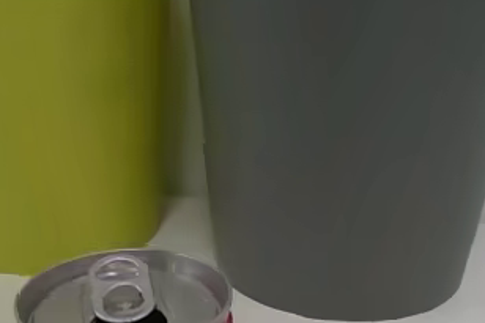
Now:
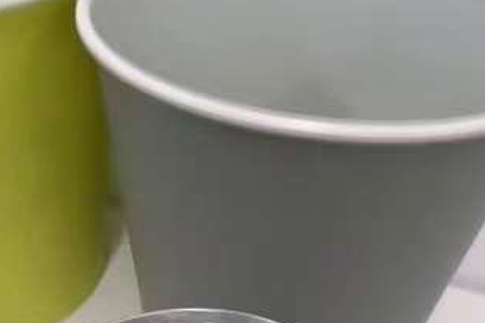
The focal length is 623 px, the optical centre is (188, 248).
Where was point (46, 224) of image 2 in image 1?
[118, 119]
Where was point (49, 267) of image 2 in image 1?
[117, 175]
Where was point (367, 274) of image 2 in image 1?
[445, 12]
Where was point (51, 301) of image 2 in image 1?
[115, 222]
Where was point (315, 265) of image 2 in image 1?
out of view
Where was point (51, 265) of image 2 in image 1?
[118, 173]
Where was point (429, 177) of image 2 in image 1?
out of view
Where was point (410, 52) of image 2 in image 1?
out of view
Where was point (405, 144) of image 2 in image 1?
out of view
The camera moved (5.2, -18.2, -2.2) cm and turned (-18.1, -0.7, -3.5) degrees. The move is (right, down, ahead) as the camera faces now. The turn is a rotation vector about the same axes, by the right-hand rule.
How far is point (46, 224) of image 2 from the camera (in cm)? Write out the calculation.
Same point in image 1: (118, 119)
Lens distortion: small
Without the rotation = (118, 119) rotated by (18.1, 0.7, 3.5) degrees = (133, -113)
Parallax in y = -113 − 224 = -337 px
Pixels from centre = -113 − 248 = -361 px
Depth = (focal length × move down − pixels from centre × move ahead) / parallax = (623 × (-18.2) − (-361) × (-2.2)) / (-337) = (-11338.6 − 794.2) / (-337) = -12132.8 / (-337) = 36.0 cm
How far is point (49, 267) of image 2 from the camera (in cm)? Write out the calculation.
Same point in image 1: (117, 175)
Lens distortion: small
Without the rotation = (117, 175) rotated by (18.1, 0.7, 3.5) degrees = (130, -44)
Parallax in y = -44 − 267 = -311 px
Pixels from centre = -44 − 248 = -292 px
Depth = (focal length × move down − pixels from centre × move ahead) / parallax = (623 × (-18.2) − (-292) × (-2.2)) / (-311) = (-11338.6 − 642.4) / (-311) = -11981 / (-311) = 38.5 cm
